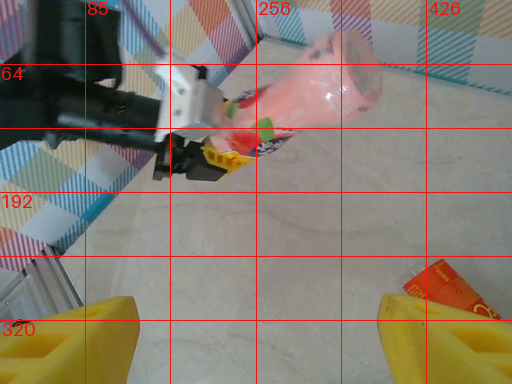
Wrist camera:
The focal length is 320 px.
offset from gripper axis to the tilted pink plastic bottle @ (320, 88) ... Right 5 centimeters; up 4 centimeters.
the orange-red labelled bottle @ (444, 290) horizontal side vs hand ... Right.
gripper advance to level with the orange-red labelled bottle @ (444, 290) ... 19 centimeters.
